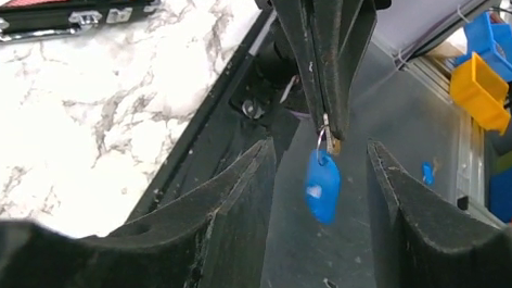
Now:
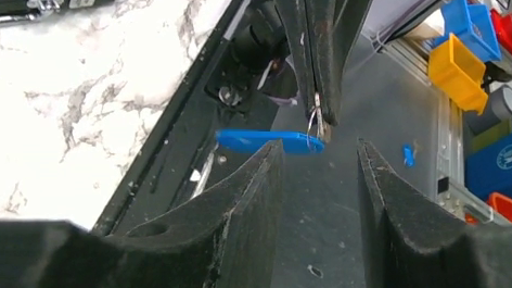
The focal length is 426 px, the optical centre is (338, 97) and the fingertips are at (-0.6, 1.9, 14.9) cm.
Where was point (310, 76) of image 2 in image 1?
[318, 98]
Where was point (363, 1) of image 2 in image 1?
[367, 26]
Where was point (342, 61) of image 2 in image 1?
[348, 83]
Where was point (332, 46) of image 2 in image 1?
[337, 71]
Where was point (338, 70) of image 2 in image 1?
[345, 92]
